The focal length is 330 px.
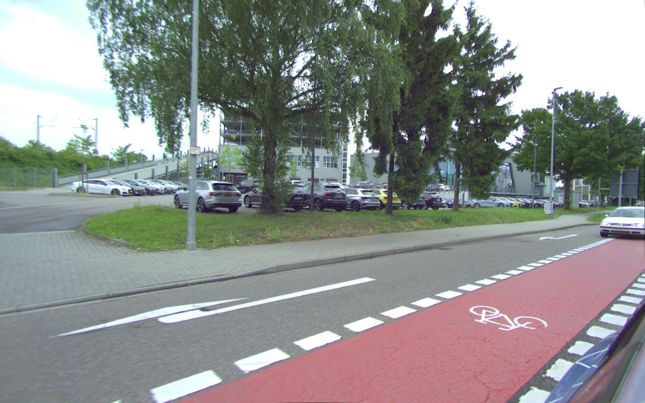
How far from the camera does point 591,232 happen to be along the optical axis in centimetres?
1725

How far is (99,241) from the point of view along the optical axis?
345 inches

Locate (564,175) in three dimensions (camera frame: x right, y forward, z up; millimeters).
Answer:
(31781, 43096, 2771)

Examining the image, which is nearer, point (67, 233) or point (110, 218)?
point (67, 233)

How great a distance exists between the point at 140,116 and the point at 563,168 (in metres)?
45.7

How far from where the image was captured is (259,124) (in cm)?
1293

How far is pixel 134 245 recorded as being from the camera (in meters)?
7.95

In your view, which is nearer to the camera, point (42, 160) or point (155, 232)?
point (155, 232)

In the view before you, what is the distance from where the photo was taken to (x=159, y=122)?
12136mm

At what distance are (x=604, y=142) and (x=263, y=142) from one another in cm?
3820

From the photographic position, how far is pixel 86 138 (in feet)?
89.6

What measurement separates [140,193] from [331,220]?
26.4 metres

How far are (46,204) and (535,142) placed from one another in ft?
166

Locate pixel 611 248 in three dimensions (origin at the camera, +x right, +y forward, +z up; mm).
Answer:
(9535, 10835, -1598)

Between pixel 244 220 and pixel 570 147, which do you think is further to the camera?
pixel 570 147

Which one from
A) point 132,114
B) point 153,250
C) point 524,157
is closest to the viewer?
point 153,250

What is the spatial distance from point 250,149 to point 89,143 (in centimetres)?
2172

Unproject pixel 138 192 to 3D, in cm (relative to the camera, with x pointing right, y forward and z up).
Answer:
(-1725, 3201, 51)

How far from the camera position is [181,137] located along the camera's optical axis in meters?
13.1

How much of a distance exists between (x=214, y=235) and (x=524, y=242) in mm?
11157

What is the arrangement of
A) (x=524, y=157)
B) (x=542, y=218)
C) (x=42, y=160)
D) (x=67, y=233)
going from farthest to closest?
1. (x=42, y=160)
2. (x=524, y=157)
3. (x=542, y=218)
4. (x=67, y=233)

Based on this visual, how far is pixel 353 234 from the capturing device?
1165 cm

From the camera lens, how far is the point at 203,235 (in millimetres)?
9150
